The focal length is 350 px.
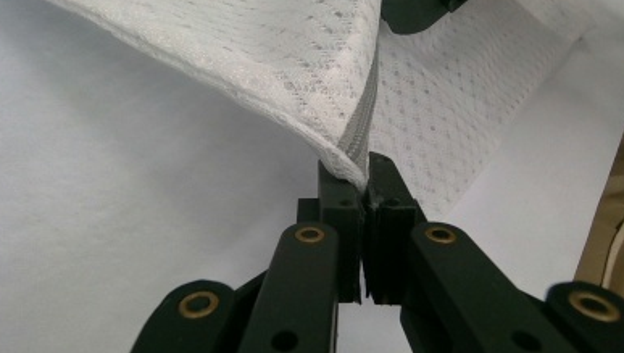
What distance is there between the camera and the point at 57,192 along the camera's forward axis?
103mm

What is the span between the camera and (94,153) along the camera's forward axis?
10.9cm

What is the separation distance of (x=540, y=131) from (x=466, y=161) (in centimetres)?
6.2

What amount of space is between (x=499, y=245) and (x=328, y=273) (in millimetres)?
128

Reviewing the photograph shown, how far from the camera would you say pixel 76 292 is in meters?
0.098

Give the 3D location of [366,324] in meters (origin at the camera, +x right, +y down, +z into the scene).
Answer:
(0.020, 0.054, 0.126)

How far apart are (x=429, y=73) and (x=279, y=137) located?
91 mm

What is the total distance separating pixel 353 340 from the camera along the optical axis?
0.402 feet

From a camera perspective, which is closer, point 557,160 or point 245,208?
point 245,208

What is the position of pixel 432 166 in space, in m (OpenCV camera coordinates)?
(0.055, -0.004, 0.157)

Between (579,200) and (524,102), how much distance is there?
0.061m

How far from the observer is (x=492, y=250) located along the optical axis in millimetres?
157

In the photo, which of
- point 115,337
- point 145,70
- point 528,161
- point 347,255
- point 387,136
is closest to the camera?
point 347,255

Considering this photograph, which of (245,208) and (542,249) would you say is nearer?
(245,208)

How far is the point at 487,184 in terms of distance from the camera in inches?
6.52

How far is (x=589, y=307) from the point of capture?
5.5cm

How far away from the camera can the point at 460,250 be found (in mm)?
66

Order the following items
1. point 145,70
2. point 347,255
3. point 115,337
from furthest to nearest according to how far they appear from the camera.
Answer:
point 145,70
point 115,337
point 347,255

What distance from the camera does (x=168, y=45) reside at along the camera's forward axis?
0.097m

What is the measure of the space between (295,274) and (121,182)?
0.248ft

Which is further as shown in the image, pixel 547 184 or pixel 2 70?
pixel 547 184

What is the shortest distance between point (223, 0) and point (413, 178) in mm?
103

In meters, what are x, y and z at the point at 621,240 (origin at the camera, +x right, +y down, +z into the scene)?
(0.240, 0.050, 0.266)
